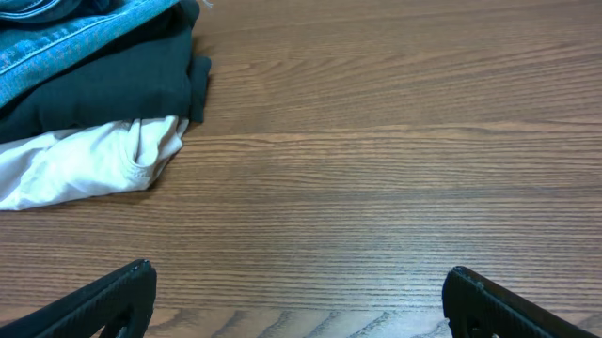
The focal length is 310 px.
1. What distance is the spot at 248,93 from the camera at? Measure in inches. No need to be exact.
13 inches
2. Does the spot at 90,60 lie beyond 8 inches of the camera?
yes
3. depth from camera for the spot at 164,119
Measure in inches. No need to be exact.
11 inches
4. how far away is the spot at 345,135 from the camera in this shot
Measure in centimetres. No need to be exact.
29 centimetres
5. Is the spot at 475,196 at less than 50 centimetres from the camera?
yes
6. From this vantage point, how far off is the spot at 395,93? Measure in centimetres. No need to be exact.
32 centimetres
